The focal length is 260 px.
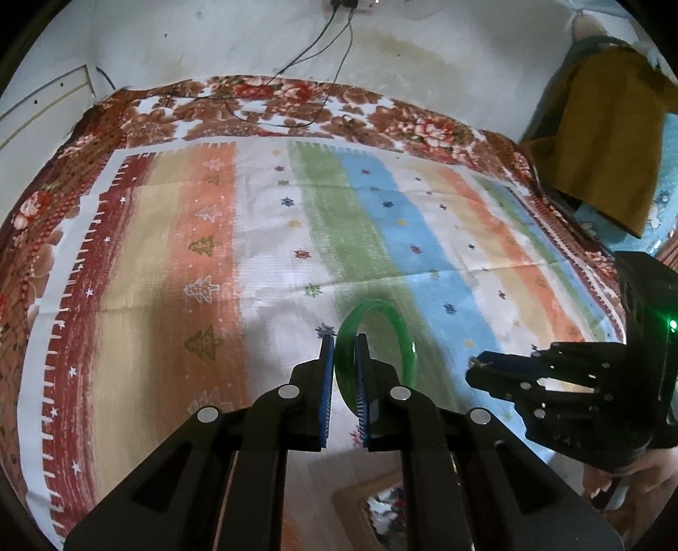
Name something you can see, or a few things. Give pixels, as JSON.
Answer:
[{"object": "green bangle", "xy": [405, 335]}, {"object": "mustard garment", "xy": [602, 140]}]

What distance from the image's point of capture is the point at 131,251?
0.264m

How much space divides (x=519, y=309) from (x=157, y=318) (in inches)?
21.93

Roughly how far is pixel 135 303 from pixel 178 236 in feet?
0.373

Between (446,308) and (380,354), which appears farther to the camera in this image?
(446,308)

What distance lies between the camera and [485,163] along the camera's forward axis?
904 mm

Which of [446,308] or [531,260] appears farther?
[531,260]

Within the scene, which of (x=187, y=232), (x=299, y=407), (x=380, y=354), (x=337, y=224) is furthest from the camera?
(x=337, y=224)

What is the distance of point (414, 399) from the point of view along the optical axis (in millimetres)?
72

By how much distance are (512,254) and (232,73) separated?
1.056m

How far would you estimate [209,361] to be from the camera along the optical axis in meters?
0.222

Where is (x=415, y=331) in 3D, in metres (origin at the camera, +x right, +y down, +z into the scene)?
(0.091, 0.065, 0.316)

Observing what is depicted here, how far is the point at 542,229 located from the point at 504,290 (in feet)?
1.816

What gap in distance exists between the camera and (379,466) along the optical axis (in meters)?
0.200

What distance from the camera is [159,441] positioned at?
0.153 meters

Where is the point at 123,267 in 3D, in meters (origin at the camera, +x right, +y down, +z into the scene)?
(-0.283, -0.016, 0.247)

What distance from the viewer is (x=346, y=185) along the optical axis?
482 millimetres

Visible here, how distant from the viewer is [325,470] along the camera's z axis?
0.610 feet
